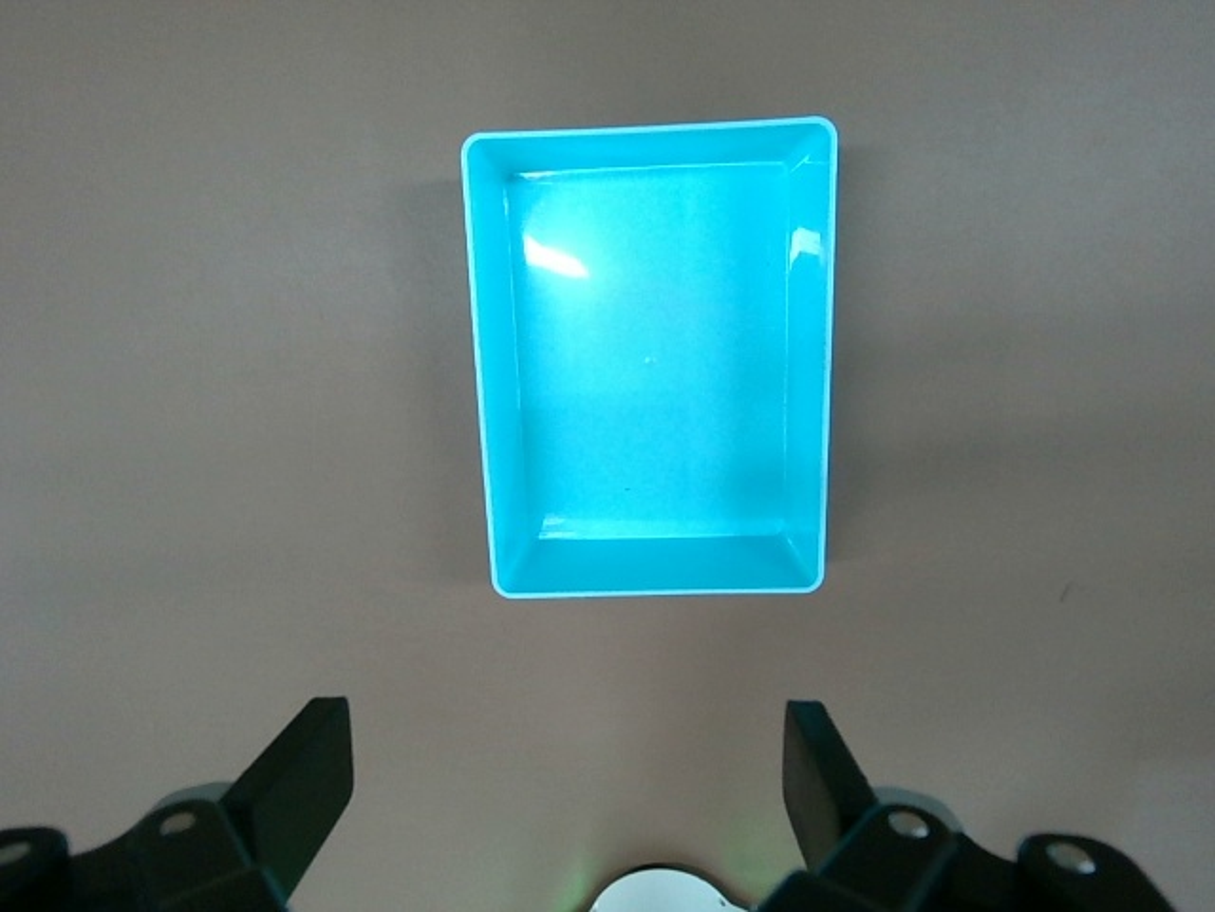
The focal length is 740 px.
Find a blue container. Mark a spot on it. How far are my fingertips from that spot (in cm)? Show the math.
Where the fingertips would meet: pixel (567, 742), depth ≈ 16.4 cm
Blue container: pixel (652, 265), depth ≈ 58.3 cm
Ahead = object depth - fingertip depth = 58.3 - 16.4 = 41.9 cm
Right of the fingertips ≈ 4.1 cm
Down from the fingertips ≈ -22.0 cm
Distance = sqrt(ahead^2 + right^2 + down^2) = sqrt(41.9^2 + 4.1^2 + (-22.0)^2) = 47.5 cm
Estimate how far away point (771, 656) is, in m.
0.658
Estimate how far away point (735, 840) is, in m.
0.704
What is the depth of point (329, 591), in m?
0.658
